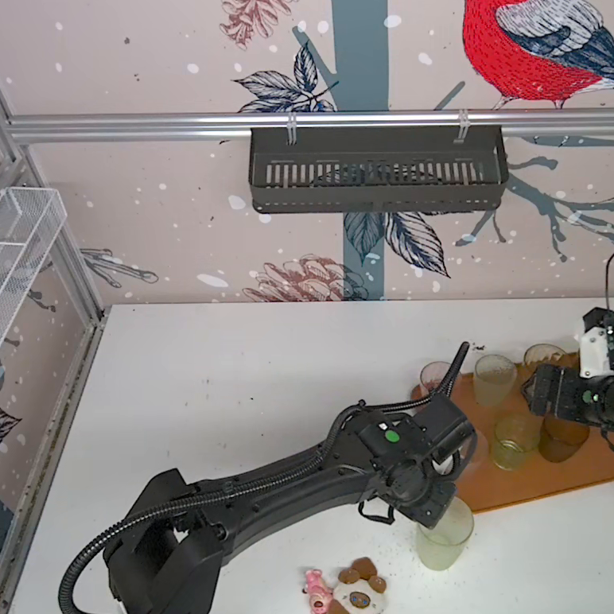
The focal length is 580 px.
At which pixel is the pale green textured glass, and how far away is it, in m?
(494, 375), 1.058 m
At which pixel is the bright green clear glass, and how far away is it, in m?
(515, 439), 0.993 m
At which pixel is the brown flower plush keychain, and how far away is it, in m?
(359, 591), 0.826 m
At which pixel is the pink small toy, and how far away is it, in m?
(320, 594), 0.814 m
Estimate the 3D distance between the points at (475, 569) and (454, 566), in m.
0.04
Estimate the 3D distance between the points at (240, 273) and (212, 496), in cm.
79.4
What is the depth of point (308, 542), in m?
0.90
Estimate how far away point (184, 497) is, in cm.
47.5
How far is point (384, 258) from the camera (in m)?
1.19
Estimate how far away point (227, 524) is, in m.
0.47
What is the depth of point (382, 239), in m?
1.16
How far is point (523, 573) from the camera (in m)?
0.88
